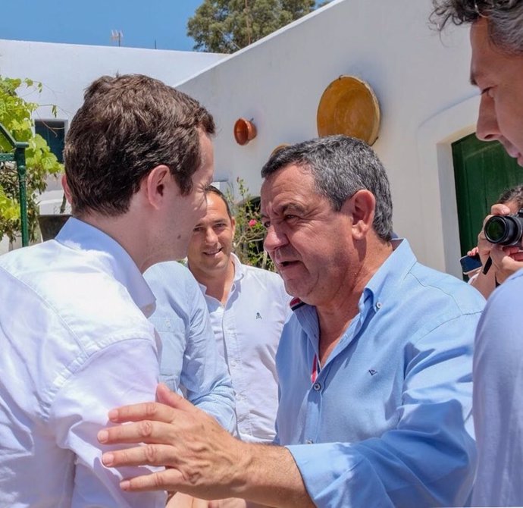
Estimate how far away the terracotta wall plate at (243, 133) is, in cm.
808.6
